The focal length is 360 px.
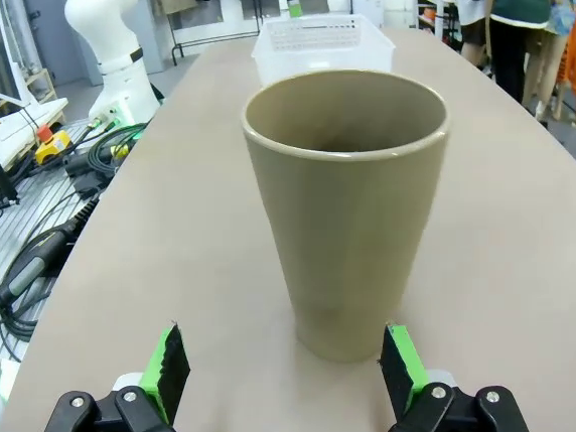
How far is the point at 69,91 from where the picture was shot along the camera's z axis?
3.936 meters

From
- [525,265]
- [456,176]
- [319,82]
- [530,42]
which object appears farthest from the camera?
[530,42]

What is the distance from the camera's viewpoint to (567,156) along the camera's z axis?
37.0 centimetres

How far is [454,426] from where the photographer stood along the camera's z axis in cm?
8.4

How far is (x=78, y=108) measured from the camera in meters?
3.282

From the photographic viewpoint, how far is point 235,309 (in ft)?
0.863

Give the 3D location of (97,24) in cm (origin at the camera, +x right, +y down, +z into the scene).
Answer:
(-40.2, -41.0, 62.9)

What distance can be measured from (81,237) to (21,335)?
0.240m

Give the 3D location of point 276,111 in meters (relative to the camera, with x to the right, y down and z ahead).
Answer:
(-0.005, -0.049, 0.168)

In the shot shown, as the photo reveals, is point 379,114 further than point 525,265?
No

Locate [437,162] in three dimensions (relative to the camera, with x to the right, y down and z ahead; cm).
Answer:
(5.5, -2.0, 12.7)

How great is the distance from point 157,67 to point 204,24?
749mm

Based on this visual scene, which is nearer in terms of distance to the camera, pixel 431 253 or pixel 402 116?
pixel 402 116

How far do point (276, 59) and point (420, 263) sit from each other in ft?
1.183

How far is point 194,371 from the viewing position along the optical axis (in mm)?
227

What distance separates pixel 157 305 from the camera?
271 millimetres

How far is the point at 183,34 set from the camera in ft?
12.500

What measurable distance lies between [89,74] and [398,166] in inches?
184.77

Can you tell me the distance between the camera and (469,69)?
1.981ft

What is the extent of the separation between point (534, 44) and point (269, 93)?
7.380 feet

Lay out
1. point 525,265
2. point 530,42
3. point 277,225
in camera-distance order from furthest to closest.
point 530,42 → point 525,265 → point 277,225

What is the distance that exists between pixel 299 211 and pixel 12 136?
1134 mm

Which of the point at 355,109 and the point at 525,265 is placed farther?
the point at 525,265
